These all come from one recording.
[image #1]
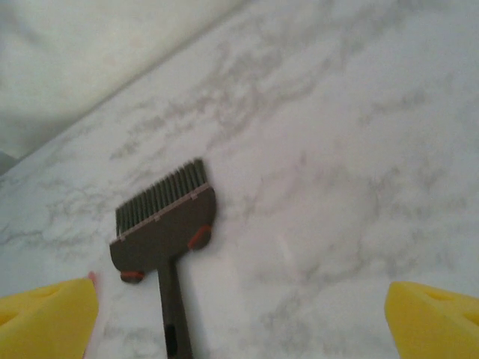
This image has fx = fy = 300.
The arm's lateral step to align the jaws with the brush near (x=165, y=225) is 9.0 centimeters left.
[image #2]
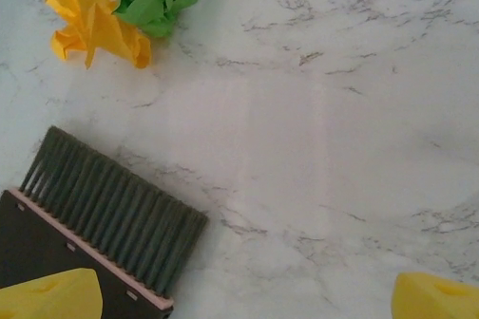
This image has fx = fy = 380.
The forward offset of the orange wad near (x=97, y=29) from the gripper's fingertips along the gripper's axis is 19.9 centimeters.
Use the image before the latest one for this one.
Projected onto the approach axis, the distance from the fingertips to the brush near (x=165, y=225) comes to 22.3 centimeters.
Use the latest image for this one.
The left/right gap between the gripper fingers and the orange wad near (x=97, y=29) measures 10.5 centimeters left.
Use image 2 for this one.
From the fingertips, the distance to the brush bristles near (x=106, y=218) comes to 16.4 centimeters.
